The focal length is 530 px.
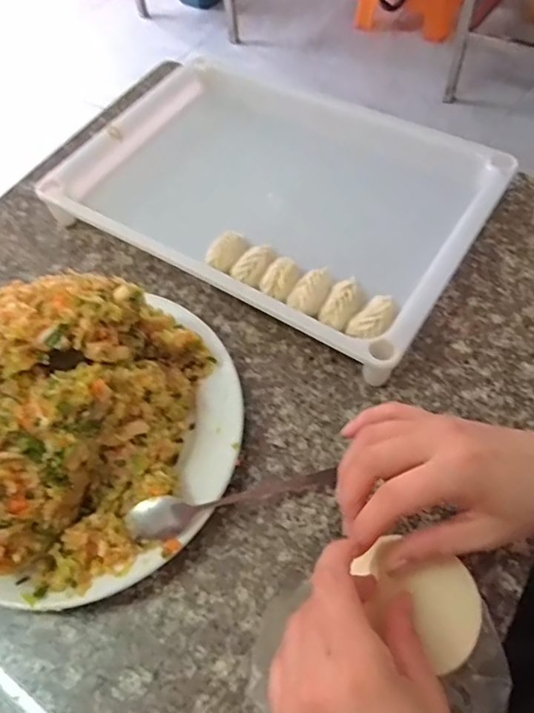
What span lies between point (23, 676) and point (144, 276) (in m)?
0.326

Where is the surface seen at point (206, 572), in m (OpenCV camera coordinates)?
(-0.041, 0.147, 0.364)

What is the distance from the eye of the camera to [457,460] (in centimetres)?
26.9

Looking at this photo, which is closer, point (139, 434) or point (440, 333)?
point (139, 434)

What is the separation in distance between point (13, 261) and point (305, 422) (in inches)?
13.08

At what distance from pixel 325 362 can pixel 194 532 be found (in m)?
0.172

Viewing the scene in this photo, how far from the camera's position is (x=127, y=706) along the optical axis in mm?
328

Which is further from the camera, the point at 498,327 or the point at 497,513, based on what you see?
the point at 498,327

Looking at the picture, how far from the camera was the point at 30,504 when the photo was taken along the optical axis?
324 millimetres

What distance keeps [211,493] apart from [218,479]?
0.036 ft

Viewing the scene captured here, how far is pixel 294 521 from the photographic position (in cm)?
37.8

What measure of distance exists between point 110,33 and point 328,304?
242.5 centimetres

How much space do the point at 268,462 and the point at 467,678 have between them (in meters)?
0.183

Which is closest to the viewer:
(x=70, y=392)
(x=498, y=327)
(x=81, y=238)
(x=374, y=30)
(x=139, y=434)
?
(x=70, y=392)

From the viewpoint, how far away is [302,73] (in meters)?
1.913

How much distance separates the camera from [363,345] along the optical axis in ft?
1.312

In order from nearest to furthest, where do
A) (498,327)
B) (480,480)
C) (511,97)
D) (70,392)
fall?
(480,480) < (70,392) < (498,327) < (511,97)

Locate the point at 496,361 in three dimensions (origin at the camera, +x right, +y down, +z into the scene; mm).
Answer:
(185, 4, 432)

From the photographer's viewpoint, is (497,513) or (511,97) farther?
(511,97)

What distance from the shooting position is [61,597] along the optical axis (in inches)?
13.34

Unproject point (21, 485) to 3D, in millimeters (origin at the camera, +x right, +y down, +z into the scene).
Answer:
(-147, 77, 320)

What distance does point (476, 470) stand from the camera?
268mm

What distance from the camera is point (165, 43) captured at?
87.83 inches
